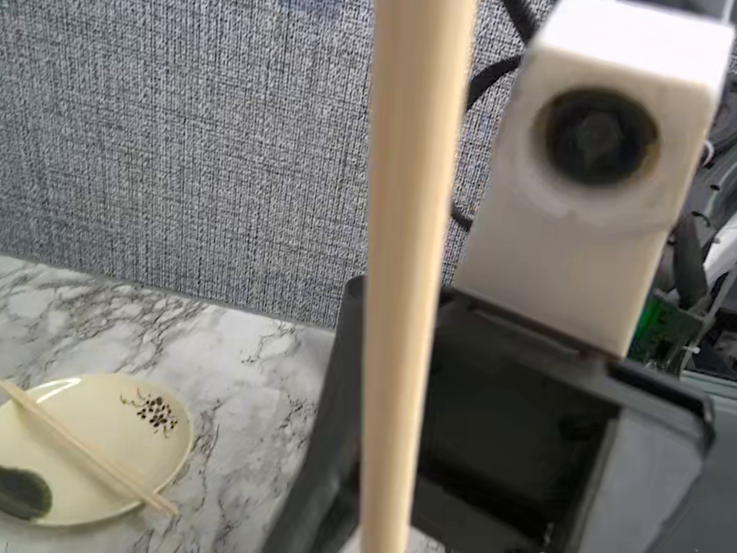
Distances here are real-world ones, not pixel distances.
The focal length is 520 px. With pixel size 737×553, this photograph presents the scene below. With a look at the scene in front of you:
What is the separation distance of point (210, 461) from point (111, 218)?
378 mm

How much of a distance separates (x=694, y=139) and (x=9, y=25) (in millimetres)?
700

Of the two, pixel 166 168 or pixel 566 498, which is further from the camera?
pixel 166 168

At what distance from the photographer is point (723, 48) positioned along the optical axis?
0.303 ft

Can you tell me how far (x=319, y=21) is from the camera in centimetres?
55.8

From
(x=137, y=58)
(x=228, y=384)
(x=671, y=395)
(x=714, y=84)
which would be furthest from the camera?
(x=137, y=58)

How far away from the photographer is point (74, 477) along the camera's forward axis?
0.360 meters

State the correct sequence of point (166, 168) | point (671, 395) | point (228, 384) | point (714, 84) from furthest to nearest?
point (166, 168), point (228, 384), point (671, 395), point (714, 84)

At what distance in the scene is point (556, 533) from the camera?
0.114 m

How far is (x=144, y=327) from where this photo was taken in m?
0.534

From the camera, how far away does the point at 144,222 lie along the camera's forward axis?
656 millimetres

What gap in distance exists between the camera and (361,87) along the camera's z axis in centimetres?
58.0

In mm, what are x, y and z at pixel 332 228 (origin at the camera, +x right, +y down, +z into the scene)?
(-44, -53, 643)

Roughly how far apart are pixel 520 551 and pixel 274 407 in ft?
1.185

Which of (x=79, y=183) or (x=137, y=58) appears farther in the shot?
(x=79, y=183)

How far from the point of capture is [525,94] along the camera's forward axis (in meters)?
0.102

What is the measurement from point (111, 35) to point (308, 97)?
0.722 ft

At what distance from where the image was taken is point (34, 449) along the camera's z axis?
0.367 meters

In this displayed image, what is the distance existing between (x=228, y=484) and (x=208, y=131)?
382 mm

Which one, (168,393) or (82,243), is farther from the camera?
(82,243)

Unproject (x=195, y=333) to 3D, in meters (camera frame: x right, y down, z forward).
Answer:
(-0.183, 0.058, 0.546)

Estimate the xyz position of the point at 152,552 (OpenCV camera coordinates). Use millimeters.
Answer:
(-143, 172, 331)

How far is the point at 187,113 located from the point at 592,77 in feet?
1.908
